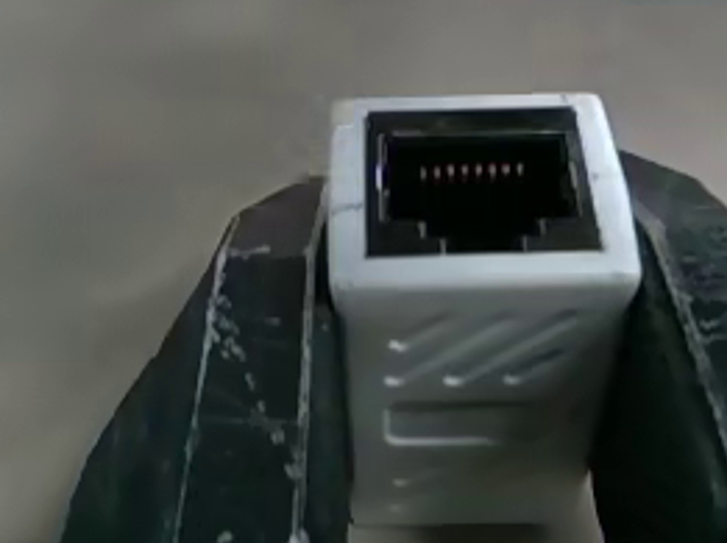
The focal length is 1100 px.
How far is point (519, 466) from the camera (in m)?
0.09
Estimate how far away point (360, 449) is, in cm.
8.5
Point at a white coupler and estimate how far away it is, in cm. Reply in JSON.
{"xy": [472, 279], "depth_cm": 7.4}
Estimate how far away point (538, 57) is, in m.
0.12
